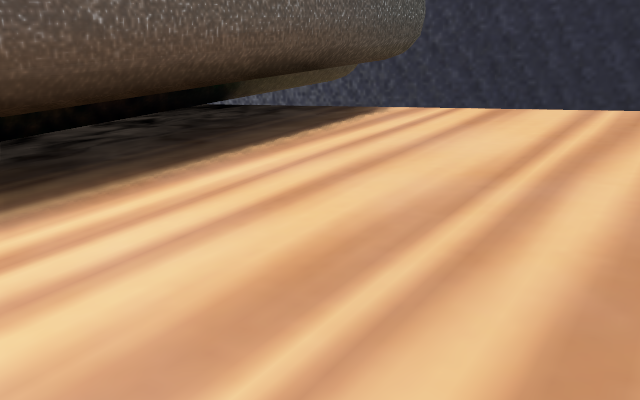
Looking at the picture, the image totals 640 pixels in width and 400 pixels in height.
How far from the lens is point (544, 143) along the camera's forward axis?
0.551 ft

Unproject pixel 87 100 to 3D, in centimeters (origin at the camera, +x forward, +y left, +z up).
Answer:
(19.3, 8.7, 3.7)

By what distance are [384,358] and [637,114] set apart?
0.635ft

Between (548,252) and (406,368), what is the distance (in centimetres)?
4.1

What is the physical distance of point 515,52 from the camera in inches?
40.68

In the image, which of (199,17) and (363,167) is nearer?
(363,167)

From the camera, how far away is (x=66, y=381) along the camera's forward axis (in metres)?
0.06

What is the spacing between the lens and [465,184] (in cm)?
13.0

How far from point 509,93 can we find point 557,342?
3.573ft

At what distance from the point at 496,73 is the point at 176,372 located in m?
1.11

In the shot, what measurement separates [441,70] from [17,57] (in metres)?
1.07

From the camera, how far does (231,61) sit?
9.06 inches

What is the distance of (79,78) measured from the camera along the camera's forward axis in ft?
0.58

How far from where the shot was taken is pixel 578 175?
0.13 metres

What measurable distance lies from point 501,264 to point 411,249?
0.052ft

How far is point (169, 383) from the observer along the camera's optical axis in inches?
2.40

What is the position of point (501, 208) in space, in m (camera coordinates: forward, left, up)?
(0.111, -0.039, -0.002)

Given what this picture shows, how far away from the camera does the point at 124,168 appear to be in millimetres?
178

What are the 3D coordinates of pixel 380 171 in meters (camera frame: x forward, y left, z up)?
(0.149, -0.017, 0.008)

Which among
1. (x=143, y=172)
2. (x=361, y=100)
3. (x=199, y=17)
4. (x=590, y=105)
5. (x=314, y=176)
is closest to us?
(x=314, y=176)

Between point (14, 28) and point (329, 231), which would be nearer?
point (329, 231)

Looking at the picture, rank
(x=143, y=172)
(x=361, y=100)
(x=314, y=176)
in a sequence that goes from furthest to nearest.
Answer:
(x=361, y=100), (x=143, y=172), (x=314, y=176)
